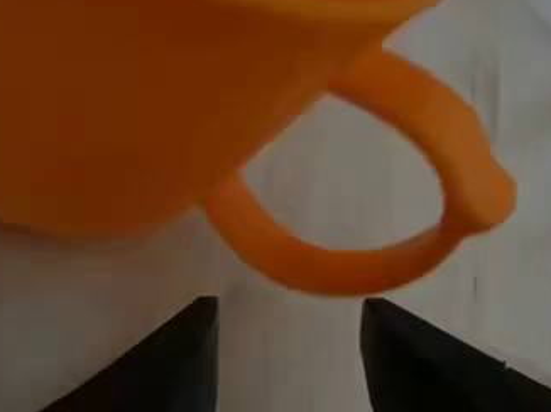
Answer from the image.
The alignment correction needed for the handle at (384, 83) in the gripper frame is 0.01 m right and 0.05 m up.
To aim the arm at the orange mug at (98, 58), jog it 0.03 m left and 0.05 m up.
